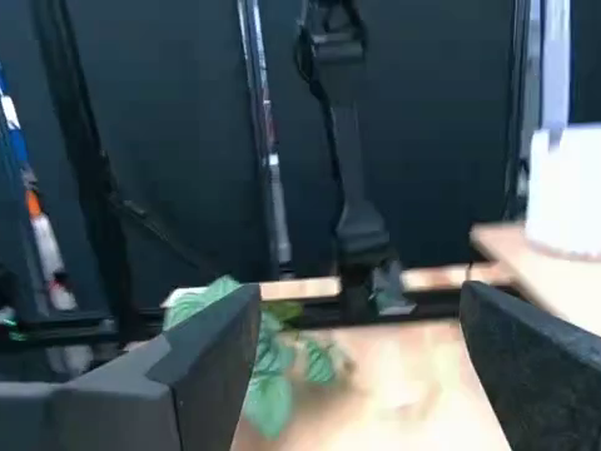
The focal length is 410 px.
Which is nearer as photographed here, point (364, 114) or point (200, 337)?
point (200, 337)

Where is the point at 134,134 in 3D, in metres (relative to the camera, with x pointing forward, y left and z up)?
(1.424, 0.569, 0.312)

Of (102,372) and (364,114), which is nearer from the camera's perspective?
(102,372)

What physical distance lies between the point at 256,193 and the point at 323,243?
306mm

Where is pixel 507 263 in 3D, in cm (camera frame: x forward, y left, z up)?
(42.6, -22.4, -4.1)

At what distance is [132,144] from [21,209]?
480 millimetres

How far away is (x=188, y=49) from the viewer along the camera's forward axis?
1326 mm

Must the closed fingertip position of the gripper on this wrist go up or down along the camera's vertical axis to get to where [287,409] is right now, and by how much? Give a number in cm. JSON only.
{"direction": "down", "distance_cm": 15.9}

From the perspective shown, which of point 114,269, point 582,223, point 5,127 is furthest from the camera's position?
point 5,127

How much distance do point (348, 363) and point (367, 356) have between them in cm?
6.1

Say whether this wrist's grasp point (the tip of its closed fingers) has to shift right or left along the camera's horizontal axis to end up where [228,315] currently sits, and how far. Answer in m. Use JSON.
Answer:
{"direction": "left", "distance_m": 0.031}

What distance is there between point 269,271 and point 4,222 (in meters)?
0.983

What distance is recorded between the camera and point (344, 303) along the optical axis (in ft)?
2.041

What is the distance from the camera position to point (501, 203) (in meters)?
1.368

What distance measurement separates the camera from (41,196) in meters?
1.479

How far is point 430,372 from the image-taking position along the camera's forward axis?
0.494m

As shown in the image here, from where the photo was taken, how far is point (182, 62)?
1.338 m

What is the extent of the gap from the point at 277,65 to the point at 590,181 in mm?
1111

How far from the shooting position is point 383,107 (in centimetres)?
130.5

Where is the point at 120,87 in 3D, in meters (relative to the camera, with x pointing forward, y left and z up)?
(1.379, 0.597, 0.461)

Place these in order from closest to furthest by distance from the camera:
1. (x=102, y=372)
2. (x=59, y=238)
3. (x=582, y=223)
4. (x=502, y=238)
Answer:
1. (x=102, y=372)
2. (x=582, y=223)
3. (x=502, y=238)
4. (x=59, y=238)

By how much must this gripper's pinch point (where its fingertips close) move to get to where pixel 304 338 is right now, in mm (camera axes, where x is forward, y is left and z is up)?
(361, 10, -112)

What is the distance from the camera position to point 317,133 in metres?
1.381

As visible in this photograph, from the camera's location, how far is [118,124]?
141.8cm

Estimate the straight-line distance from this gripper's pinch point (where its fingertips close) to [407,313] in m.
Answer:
0.532

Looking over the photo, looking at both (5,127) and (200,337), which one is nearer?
(200,337)

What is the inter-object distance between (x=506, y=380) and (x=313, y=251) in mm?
1427
